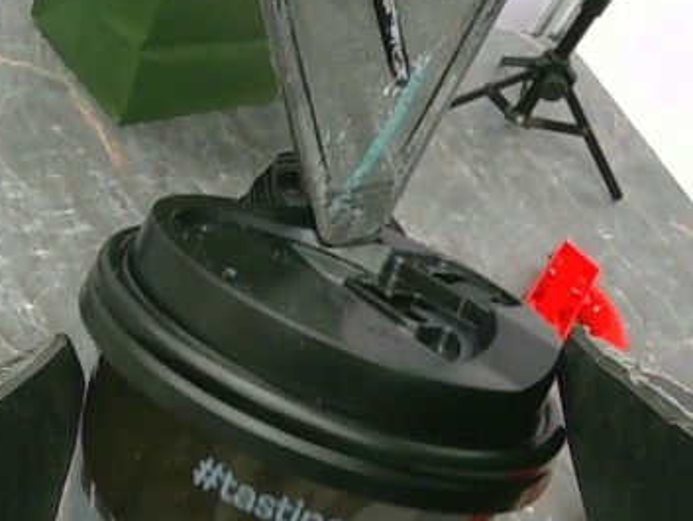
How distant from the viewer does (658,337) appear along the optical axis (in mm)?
601

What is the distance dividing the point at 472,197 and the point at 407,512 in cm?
52.0

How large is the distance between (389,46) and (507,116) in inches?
22.58

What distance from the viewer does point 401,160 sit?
0.176 metres

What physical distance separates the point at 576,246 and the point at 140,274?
0.491 metres

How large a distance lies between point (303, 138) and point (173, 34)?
13.45 inches

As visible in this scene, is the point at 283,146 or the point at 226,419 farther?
the point at 283,146

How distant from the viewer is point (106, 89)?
0.509 metres

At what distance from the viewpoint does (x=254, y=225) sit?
162mm

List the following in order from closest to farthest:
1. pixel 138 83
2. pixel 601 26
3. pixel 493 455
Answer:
pixel 493 455 < pixel 138 83 < pixel 601 26

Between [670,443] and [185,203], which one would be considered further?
[185,203]

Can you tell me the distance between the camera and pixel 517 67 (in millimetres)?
815

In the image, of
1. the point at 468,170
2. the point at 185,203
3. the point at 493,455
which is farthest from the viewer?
the point at 468,170

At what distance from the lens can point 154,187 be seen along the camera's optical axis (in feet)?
1.596

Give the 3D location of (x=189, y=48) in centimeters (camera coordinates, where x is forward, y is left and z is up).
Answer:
(50.4, 9.4, 12.6)

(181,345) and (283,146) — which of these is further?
(283,146)

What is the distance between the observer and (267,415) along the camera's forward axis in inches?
4.52

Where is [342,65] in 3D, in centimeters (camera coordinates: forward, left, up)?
(17.3, 0.1, 4.0)

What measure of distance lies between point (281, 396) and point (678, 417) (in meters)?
0.051

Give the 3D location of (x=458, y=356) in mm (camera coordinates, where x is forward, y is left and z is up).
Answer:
(135, -18, -15)

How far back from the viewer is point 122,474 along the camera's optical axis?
0.433 ft

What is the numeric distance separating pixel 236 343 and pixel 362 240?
0.197 feet

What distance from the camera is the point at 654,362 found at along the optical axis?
1.898 feet
